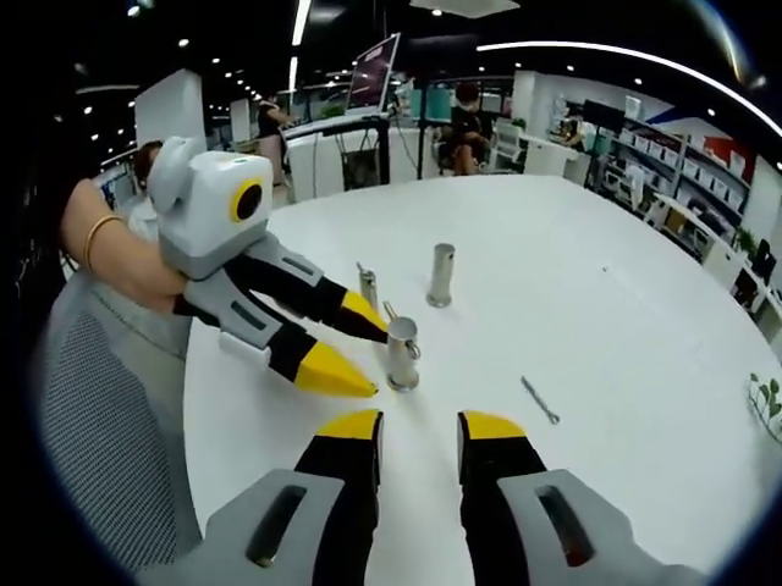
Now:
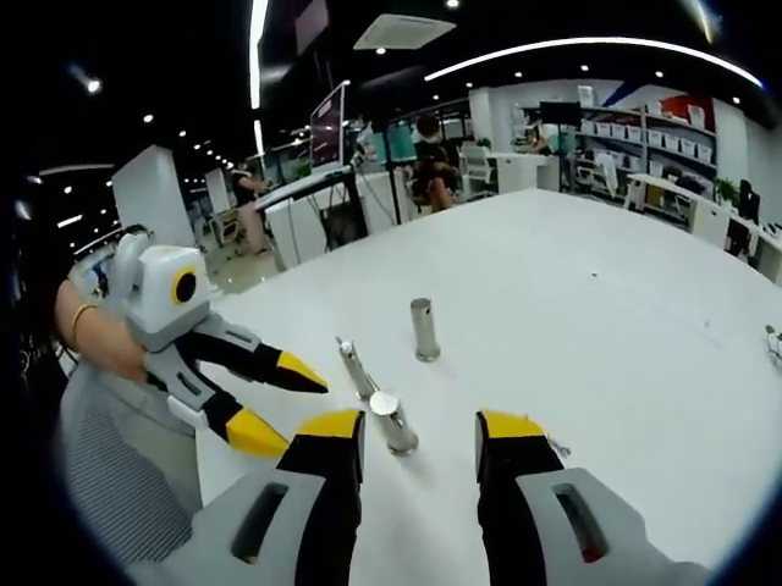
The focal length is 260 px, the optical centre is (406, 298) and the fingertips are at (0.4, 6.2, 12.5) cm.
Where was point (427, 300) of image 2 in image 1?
[451, 247]
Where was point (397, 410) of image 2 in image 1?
[412, 338]
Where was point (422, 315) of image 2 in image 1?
[444, 259]
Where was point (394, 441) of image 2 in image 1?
[396, 374]
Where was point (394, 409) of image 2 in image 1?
[409, 336]
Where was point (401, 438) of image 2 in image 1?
[404, 373]
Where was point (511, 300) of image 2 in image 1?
[525, 271]
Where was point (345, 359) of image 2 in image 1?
[364, 284]
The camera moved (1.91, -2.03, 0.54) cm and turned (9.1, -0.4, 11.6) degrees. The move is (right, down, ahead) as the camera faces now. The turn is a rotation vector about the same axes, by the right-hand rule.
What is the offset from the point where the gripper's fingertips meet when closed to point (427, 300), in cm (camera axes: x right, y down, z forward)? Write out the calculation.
Match in image 1: (451, 247)
Lens distortion: too large to triangulate
Depth by eye ≈ 23.7 cm
Right of the camera ≈ 1.8 cm
Down from the camera ≈ 0.3 cm
From the fingertips = (right, down, depth) - fingertips = (1.8, 0.3, 23.7) - (0.4, 6.2, 12.5) = (1.4, -5.9, 11.2) cm
Would the fingertips close on that exact spot? no
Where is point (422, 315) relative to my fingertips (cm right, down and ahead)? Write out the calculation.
Match in image 1: (444, 259)
Lens distortion: small
Corrected for the turn = (444, 259) rotated by (-9.1, 0.4, -11.6) degrees = (441, 293)
Parallax in y = 293 - 315 = -22 px
Pixels from centre = 293 - 298 = -5 px
Depth = (focal length · move down - pixels from centre · move ahead) / parallax = (260 · (-2.03) - (-5) · 0.54) / (-22) = (-527.8 - (-2.7)) / (-22) = -525.1 / (-22) = 23.9 cm
Right of the camera = (x - centre x) · depth / focal length = (422 - 406) · 23.9 / 260 = 1.5 cm
Down from the camera = (y - centre y) · depth / focal length = (315 - 298) · 23.9 / 260 = 1.6 cm
From the fingertips = (right, down, depth) - fingertips = (1.5, 1.6, 23.9) - (0.4, 6.2, 12.5) = (1.1, -4.6, 11.4) cm
Would the fingertips close on that exact spot? no
